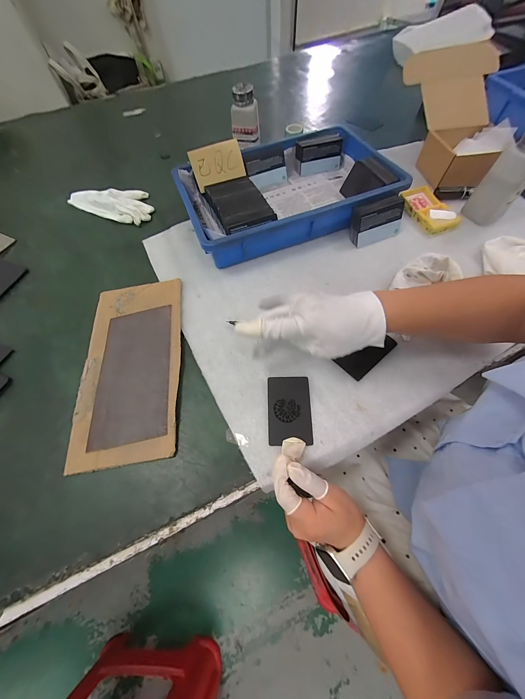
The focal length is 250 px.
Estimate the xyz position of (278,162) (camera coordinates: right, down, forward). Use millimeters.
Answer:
(31, -383, 521)

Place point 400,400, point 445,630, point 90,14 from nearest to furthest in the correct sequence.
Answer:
point 445,630 < point 400,400 < point 90,14

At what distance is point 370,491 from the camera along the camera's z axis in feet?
1.16

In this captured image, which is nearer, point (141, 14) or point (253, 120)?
point (253, 120)

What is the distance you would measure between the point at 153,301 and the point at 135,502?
0.28 meters

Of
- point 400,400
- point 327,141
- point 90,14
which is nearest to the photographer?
point 400,400

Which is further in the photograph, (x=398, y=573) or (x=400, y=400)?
(x=400, y=400)

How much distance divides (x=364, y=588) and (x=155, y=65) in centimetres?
213.8

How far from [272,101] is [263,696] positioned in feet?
5.61

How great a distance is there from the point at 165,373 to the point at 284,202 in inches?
16.05

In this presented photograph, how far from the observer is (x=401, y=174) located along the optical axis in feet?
1.41

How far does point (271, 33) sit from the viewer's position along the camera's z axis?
1.30 m

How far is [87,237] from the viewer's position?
49.2 centimetres

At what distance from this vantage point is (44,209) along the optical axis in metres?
0.54

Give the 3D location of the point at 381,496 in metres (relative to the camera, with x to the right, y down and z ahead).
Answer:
(0.169, 0.210, 0.347)

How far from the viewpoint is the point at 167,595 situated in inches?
31.29

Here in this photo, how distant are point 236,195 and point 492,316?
0.42 m

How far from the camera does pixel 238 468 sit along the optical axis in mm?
286

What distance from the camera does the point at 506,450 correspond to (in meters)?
0.19

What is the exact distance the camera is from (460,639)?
20.6 cm

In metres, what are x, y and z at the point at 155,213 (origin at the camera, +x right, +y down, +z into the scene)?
(-0.223, -0.280, 0.521)

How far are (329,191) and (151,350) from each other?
0.46 metres

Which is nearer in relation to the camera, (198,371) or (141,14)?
(198,371)
